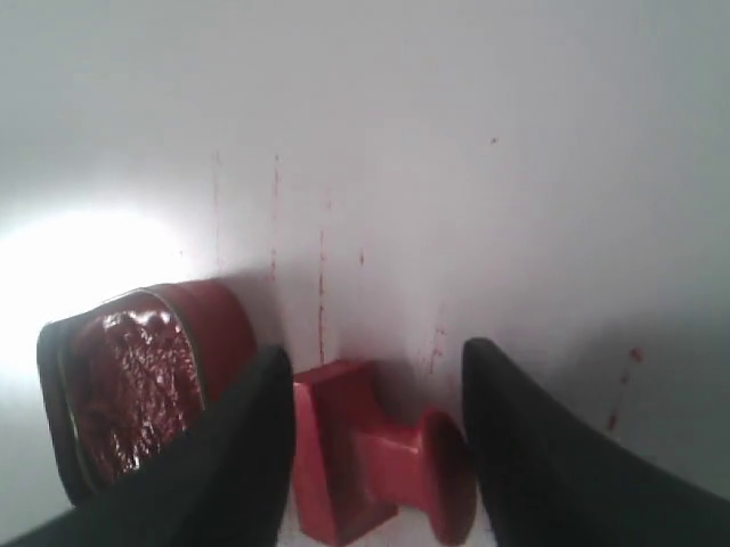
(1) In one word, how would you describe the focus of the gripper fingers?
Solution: Blurry
(2) Need depth of the spot at 517,137 from the camera.
Solution: 4.6 inches.
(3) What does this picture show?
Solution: Two dark gripper fingers are over a red piece with a knob-like end, next to an open red container on a pale surface with red marks.
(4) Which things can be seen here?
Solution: Red container, red knobbed piece, gripper fingers, pale surface
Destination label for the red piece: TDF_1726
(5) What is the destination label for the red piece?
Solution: TDF_1726
